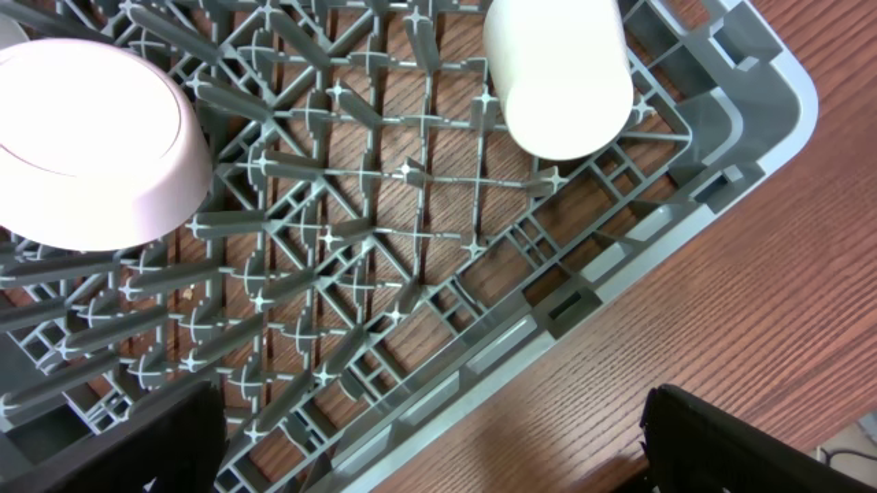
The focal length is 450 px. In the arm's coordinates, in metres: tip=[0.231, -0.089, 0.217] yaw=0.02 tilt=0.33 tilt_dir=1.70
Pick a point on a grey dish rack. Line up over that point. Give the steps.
Grey dish rack: at (722, 82)
Going straight down, the gripper lands at: (448, 262)
Offset right in the picture ≈ 0.145 m
Offset up in the picture ≈ 0.106 m
Picture right, in the arm's axes = (cos(yaw), sin(yaw)) = (cos(0.02), sin(0.02)) = (1.000, 0.020)
Picture up, in the arm's axes = (-sin(yaw), cos(yaw)) = (-0.020, 1.000)
Move = offset right × picture right + offset up × picture up = 0.145 × (1.000, 0.020) + 0.106 × (-0.020, 1.000) = (0.143, 0.109) m
Goal = tip + move = (0.231, -0.089) + (0.143, 0.109) = (0.374, 0.020) m
Distance to move = √(0.143² + 0.109²) = 0.180 m
Lined up before moving (within 0.02 m)? 0.180 ≥ 0.02, so no
